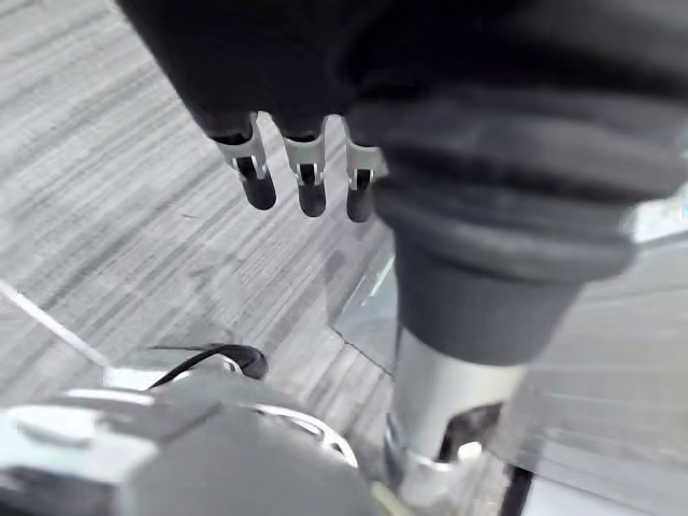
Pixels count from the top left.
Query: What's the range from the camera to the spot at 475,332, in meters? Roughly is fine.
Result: 0.06
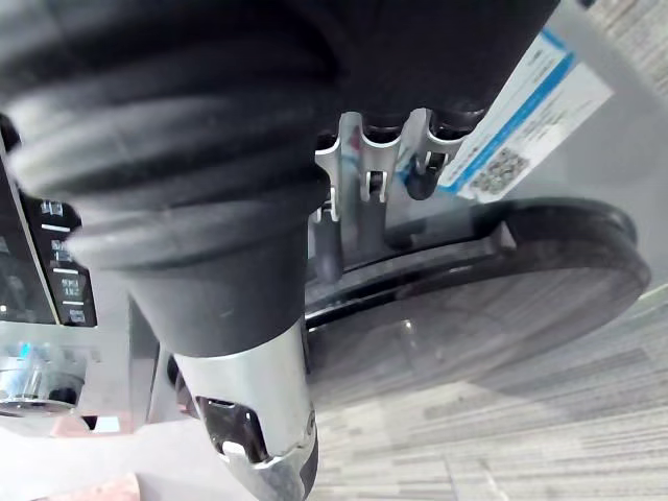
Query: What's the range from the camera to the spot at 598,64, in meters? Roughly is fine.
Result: 0.10
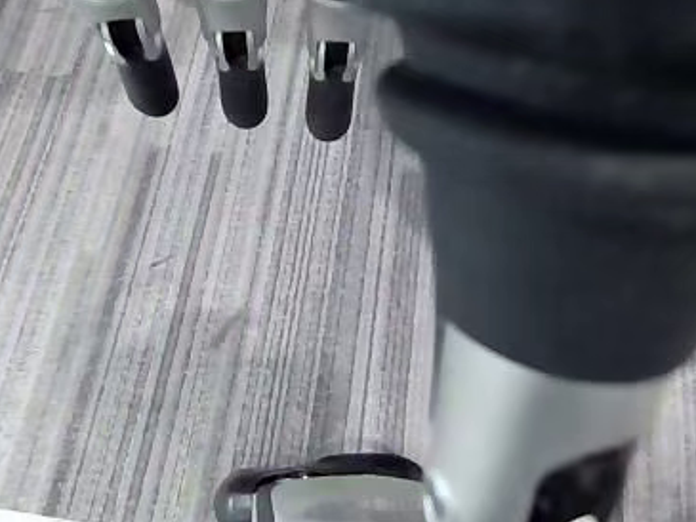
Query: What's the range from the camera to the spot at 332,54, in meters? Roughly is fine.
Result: 0.14
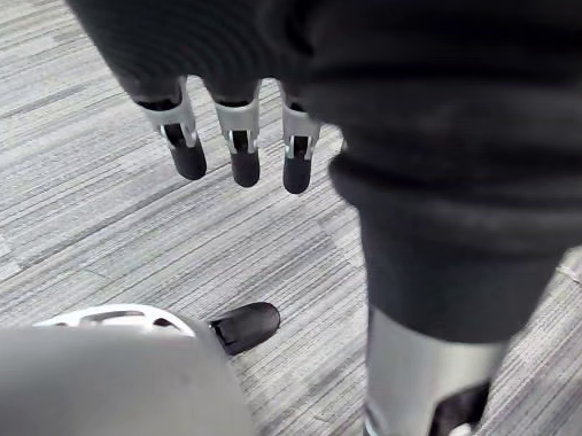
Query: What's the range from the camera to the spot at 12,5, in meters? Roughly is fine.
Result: 0.69
